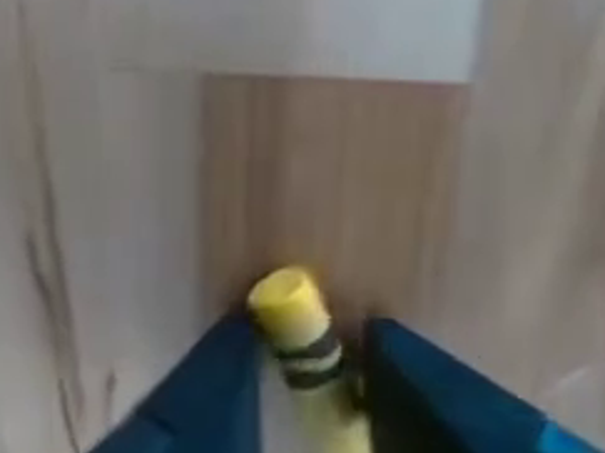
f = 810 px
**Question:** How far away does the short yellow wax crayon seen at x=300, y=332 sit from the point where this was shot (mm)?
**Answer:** around 98 mm

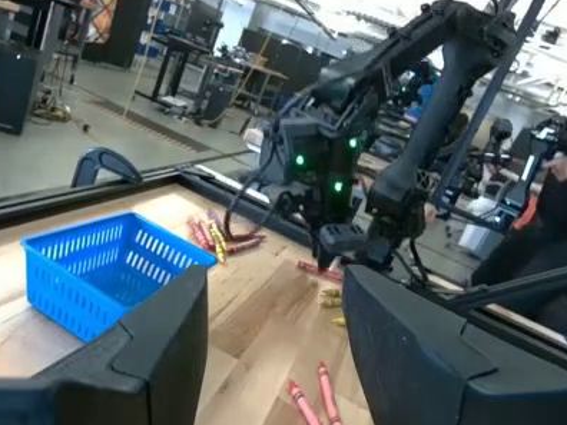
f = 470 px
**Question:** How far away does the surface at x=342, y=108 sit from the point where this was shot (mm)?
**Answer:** around 556 mm

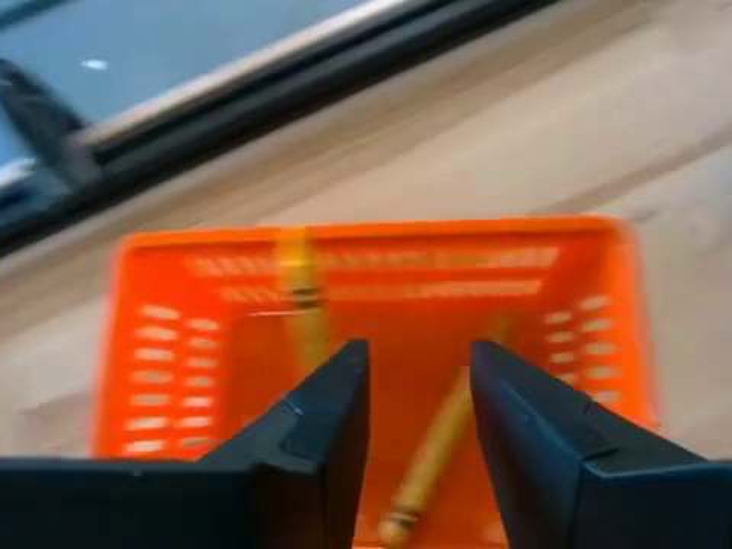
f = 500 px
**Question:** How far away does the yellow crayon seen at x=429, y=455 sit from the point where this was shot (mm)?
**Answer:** around 170 mm

